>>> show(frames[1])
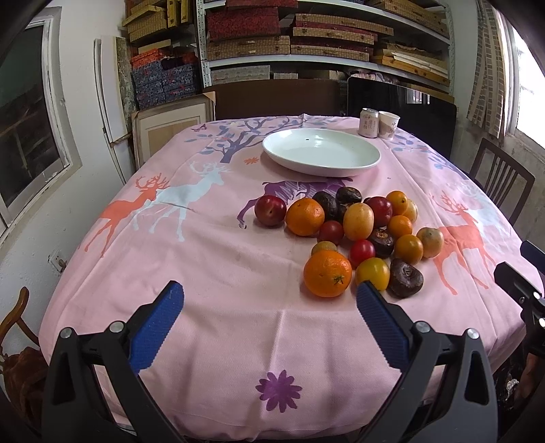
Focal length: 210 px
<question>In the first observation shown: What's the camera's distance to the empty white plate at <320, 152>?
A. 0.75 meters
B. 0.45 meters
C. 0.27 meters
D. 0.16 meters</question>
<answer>B</answer>
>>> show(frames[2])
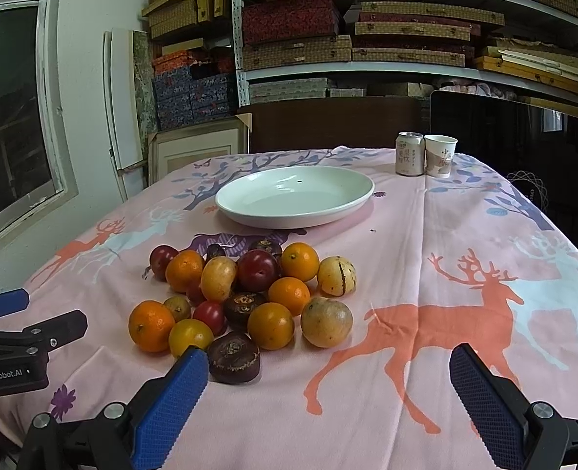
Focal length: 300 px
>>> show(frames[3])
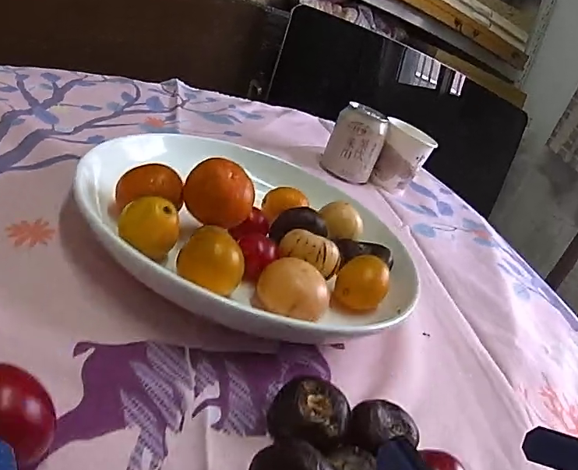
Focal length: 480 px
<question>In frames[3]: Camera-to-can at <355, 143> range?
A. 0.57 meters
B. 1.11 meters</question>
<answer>A</answer>
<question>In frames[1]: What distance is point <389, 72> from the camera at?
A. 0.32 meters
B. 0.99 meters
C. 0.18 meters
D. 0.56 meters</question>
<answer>B</answer>
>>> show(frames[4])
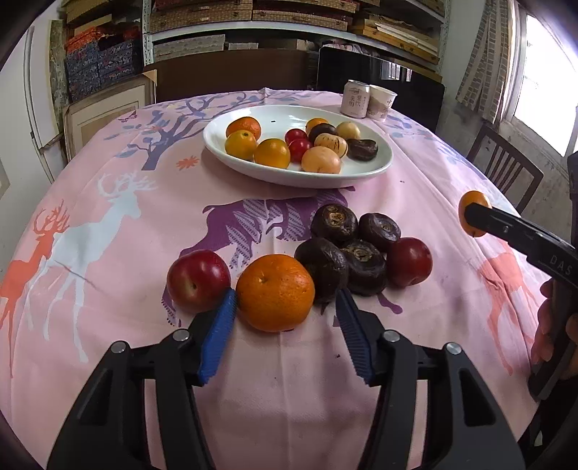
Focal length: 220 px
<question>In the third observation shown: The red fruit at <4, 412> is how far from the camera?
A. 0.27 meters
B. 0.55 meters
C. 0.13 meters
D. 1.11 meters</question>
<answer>C</answer>
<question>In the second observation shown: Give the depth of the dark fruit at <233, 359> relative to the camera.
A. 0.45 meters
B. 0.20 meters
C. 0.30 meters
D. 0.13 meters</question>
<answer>B</answer>
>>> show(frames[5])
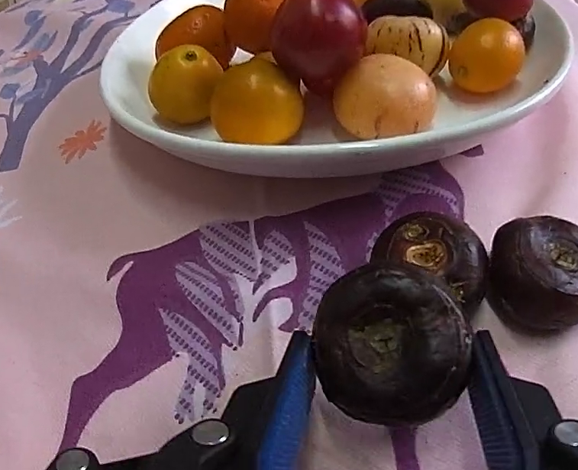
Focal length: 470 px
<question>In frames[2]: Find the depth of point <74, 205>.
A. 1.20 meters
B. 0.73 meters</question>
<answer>A</answer>
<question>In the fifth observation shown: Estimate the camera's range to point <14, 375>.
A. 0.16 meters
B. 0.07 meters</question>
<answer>A</answer>
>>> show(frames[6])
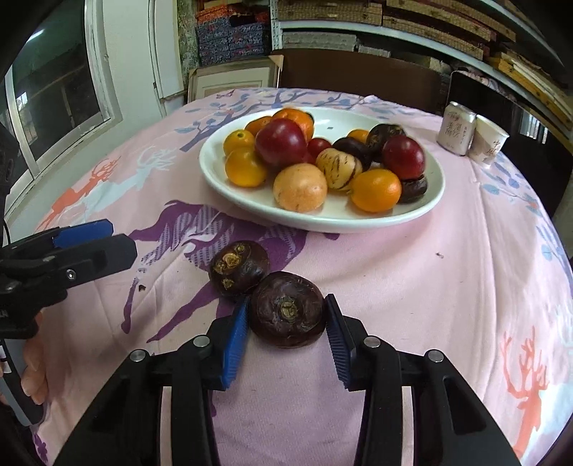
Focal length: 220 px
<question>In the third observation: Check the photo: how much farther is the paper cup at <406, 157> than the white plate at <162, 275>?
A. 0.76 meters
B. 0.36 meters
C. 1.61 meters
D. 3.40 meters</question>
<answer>B</answer>
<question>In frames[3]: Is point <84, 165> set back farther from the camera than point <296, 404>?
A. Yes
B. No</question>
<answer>A</answer>
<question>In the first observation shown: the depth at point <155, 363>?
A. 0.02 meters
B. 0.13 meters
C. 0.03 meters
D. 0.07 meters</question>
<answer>B</answer>
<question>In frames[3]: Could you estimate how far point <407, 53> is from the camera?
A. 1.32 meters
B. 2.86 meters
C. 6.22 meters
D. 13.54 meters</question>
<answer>A</answer>
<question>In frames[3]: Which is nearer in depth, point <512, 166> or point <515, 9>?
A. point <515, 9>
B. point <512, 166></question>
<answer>A</answer>
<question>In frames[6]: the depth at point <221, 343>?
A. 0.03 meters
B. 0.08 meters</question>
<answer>B</answer>
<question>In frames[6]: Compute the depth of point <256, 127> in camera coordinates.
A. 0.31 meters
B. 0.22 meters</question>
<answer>B</answer>
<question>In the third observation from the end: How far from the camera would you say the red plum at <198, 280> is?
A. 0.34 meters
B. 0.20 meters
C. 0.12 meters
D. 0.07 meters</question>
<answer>C</answer>
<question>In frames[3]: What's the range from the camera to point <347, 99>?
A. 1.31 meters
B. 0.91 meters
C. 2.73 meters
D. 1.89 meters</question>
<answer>A</answer>
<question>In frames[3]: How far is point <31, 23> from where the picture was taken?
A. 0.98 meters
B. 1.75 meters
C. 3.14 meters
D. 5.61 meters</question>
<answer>A</answer>
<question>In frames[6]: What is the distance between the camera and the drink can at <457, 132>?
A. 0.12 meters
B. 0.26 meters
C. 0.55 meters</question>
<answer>B</answer>
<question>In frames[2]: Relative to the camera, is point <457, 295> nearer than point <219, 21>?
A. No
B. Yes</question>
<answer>B</answer>
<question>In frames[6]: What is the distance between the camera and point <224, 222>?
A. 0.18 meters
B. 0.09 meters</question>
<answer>A</answer>
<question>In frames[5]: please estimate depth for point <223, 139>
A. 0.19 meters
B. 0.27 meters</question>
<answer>A</answer>
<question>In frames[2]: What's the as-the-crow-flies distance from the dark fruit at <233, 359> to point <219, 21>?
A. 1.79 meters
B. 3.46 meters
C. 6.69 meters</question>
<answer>A</answer>
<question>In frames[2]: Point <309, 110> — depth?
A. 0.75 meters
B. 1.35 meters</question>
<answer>B</answer>
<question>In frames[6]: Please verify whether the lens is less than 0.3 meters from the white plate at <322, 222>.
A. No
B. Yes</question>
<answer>B</answer>
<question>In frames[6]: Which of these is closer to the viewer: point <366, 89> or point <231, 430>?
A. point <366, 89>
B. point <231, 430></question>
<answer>B</answer>
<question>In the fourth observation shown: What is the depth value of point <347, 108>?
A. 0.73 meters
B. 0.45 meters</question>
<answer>B</answer>
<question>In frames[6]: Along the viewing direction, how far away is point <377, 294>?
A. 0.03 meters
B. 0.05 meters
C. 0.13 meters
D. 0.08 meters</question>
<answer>C</answer>
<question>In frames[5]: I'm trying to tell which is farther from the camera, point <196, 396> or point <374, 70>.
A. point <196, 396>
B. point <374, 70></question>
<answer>B</answer>
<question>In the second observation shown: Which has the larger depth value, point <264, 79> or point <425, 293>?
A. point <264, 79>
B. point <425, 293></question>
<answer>A</answer>
